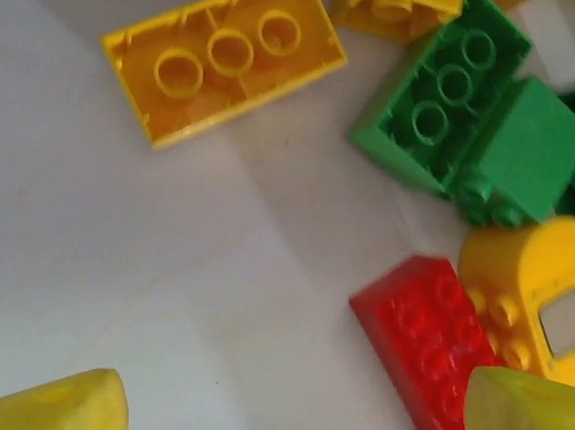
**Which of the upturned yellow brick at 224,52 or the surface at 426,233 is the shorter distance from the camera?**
upturned yellow brick at 224,52

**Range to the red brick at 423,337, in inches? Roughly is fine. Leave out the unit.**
6

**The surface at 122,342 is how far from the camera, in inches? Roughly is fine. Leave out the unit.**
6

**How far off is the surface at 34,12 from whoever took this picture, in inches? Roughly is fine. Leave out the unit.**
6

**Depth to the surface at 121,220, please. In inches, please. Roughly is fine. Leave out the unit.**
6

